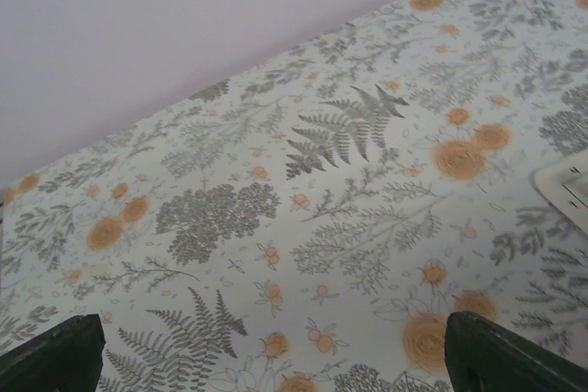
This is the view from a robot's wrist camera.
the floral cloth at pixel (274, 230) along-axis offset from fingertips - 231 mm
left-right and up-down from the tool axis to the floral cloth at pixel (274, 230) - right: 4 mm, then down: 99 mm
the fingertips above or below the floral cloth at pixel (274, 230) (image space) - below
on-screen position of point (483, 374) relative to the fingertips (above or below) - below
